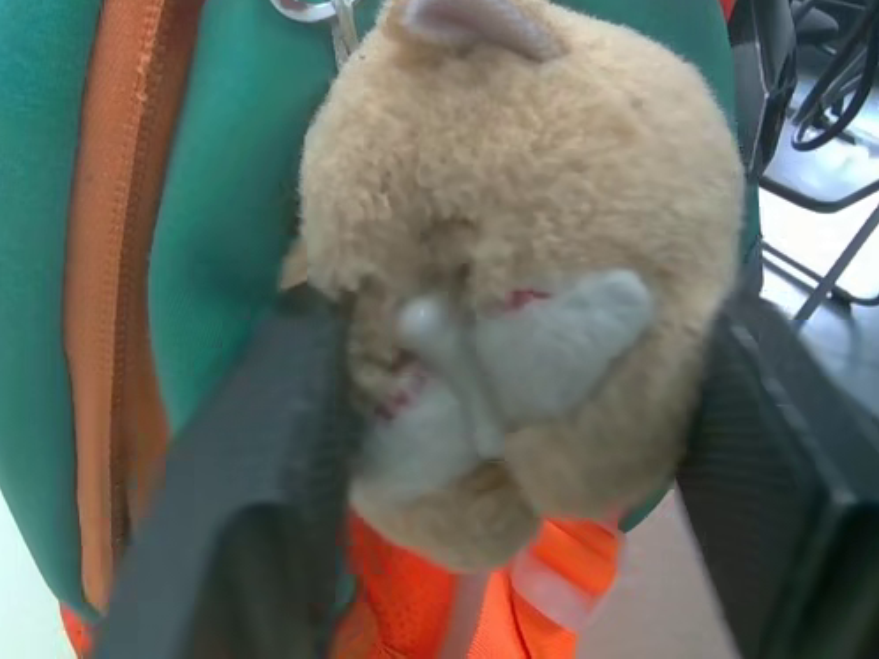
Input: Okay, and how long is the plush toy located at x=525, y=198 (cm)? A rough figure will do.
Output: It measures roughly 7 cm.
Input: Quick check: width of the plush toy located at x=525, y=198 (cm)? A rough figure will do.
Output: 5 cm wide.
